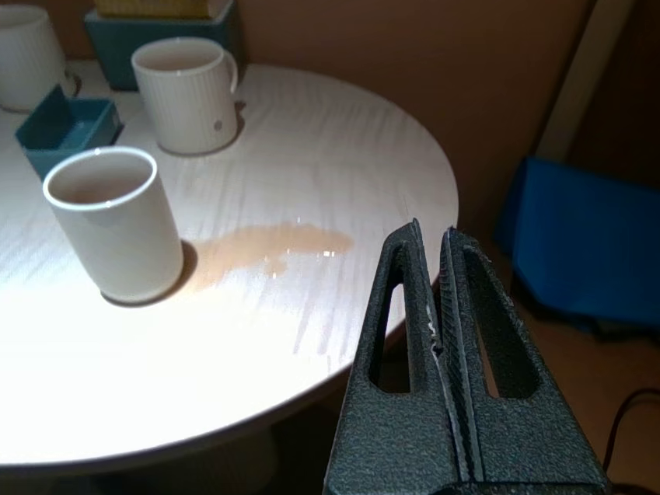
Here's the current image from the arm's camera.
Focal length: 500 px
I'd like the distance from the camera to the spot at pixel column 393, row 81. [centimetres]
About 79.7 centimetres.
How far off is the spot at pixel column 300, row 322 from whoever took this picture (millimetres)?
About 394 millimetres.
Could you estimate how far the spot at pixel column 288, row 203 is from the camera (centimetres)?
About 51.2 centimetres.
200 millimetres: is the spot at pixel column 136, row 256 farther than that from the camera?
Yes.
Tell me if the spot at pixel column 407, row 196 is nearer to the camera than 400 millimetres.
No.
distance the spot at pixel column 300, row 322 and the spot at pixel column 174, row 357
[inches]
About 3.7 inches.
